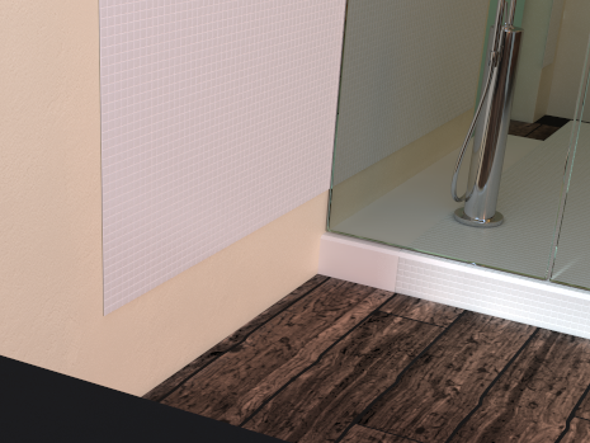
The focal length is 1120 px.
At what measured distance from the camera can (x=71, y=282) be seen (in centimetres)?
221

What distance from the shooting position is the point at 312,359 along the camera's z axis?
2785 mm

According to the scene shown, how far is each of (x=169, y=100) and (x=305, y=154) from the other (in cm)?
72

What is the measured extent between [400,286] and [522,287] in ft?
1.19

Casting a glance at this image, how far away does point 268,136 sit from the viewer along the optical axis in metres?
2.81

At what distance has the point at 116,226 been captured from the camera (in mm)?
2298

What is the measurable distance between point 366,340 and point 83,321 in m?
0.88

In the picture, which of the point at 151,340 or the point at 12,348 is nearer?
the point at 12,348

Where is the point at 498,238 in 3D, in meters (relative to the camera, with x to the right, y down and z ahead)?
(0.55, 0.04, 3.04)

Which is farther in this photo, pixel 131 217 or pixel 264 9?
pixel 264 9

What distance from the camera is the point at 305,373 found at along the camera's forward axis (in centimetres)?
271

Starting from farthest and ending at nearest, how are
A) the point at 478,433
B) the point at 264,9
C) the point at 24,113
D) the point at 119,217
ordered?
the point at 264,9
the point at 478,433
the point at 119,217
the point at 24,113

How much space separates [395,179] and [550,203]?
1.45 feet

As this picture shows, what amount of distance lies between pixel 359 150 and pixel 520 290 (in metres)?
0.59

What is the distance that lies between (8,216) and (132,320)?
0.53m

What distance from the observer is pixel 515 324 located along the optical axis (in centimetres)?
305

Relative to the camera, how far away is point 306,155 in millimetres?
3034

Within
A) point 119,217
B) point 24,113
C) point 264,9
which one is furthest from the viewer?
point 264,9

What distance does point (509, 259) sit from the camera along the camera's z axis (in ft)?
9.98

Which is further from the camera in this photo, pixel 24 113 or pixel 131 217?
pixel 131 217

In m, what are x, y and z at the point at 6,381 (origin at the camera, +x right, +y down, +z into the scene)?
(-0.25, 0.14, 1.00)

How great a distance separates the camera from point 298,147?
2.98 metres

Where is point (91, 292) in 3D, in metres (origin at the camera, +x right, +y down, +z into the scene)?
(-0.41, 0.14, 2.28)
